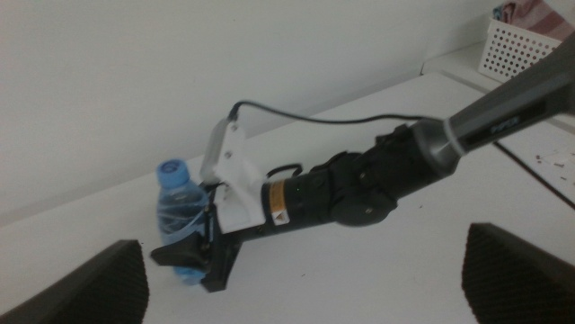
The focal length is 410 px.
1. You're trying to reach the bottle located at column 178, row 211. Move left or right?
A: left B: right
A
2. Still short of the bottle located at column 178, row 211 after the jaws advance 20 cm straight ahead?
A: Yes B: No
A
